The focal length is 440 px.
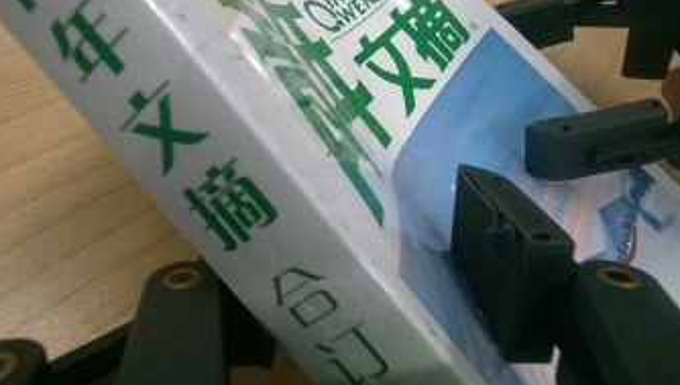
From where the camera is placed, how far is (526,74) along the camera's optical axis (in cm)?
18.3

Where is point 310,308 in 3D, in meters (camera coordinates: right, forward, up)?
(-0.004, 0.061, -0.016)

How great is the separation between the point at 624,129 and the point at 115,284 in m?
0.15

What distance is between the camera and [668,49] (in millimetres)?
191

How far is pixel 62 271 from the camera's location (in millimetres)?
97

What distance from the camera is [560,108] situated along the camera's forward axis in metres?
0.18

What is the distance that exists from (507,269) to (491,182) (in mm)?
22

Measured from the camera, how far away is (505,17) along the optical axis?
188 millimetres

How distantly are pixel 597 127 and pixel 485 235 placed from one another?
0.08 m

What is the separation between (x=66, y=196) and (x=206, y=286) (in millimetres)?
61

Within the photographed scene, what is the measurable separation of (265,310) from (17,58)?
108 millimetres

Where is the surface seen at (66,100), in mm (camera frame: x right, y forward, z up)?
(-75, 116, 25)

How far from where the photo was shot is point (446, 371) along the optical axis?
0.06 metres

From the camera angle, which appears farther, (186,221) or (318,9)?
(318,9)

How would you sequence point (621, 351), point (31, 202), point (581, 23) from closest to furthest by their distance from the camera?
point (621, 351) → point (31, 202) → point (581, 23)

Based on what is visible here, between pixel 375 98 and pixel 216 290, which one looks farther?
pixel 375 98

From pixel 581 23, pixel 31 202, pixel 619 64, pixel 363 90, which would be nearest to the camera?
pixel 31 202

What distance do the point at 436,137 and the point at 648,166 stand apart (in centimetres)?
11.5

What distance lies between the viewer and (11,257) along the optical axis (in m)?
0.09

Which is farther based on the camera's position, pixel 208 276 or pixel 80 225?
pixel 80 225

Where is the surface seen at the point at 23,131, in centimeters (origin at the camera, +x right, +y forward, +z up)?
(-8.0, 10.8, 1.5)

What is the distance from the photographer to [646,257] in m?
0.17

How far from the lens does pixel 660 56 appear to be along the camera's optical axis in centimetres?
19.5
